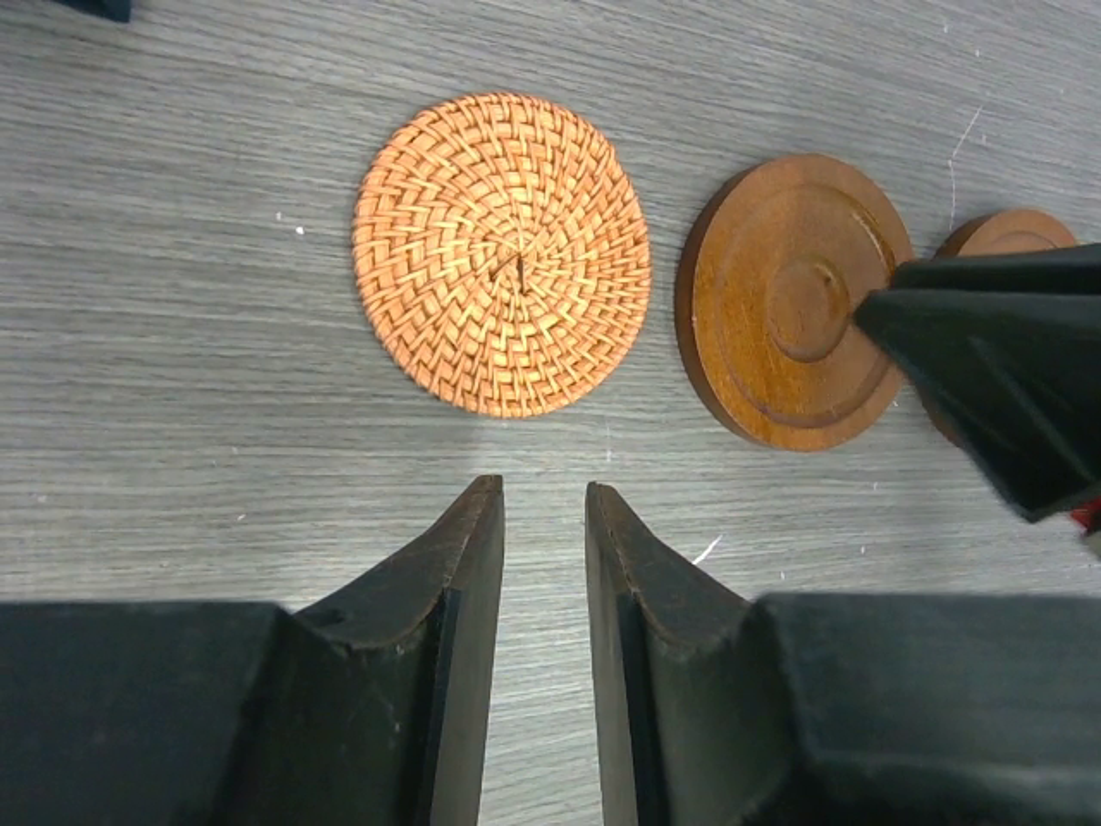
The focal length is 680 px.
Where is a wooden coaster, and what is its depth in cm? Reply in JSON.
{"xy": [800, 236], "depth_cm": 24.8}
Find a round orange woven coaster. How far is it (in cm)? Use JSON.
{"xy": [503, 245], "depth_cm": 20.7}
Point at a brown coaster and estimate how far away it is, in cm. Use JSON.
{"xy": [1015, 231], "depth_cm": 28.7}
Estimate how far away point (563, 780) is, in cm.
23.7
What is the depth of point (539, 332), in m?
0.214
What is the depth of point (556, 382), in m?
0.217
